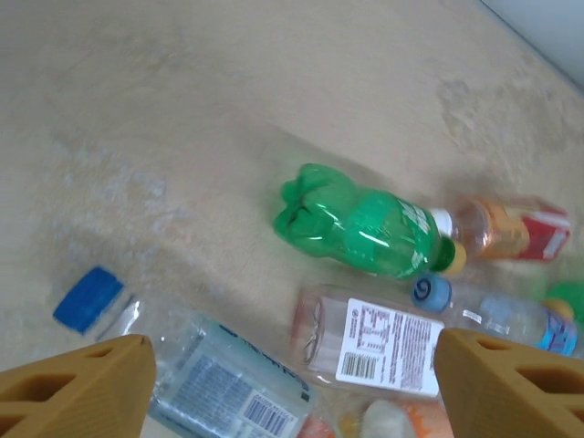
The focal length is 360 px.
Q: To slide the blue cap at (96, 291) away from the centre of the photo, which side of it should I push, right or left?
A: Right
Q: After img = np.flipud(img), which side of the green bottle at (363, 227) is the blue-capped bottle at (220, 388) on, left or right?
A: Left
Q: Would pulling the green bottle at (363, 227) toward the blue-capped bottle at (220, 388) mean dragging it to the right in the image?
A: No
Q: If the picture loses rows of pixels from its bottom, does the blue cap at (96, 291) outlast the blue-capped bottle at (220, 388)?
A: Yes
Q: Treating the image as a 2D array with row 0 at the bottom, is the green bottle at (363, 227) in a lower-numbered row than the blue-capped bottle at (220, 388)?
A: No
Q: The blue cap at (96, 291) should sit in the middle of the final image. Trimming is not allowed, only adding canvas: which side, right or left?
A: Left
